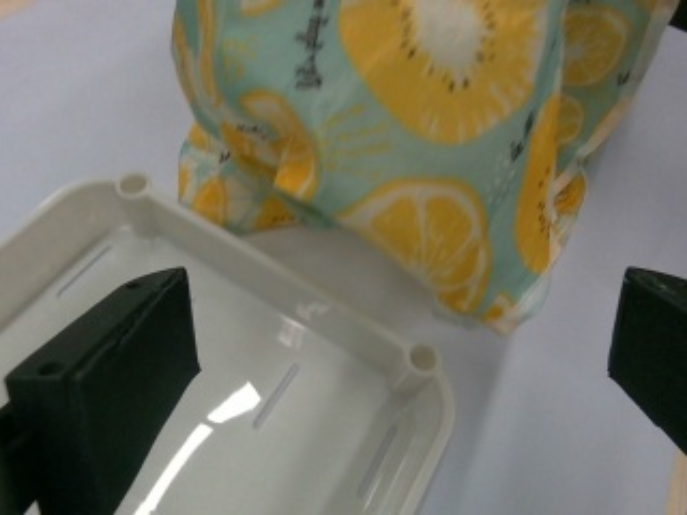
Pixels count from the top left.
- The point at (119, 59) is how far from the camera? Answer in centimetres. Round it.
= 32
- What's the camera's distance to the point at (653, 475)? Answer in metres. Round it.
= 0.23
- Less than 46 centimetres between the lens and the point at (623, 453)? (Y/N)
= Y.
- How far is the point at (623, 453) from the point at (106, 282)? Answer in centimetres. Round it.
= 28
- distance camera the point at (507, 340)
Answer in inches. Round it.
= 10
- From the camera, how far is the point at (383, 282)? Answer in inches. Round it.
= 10
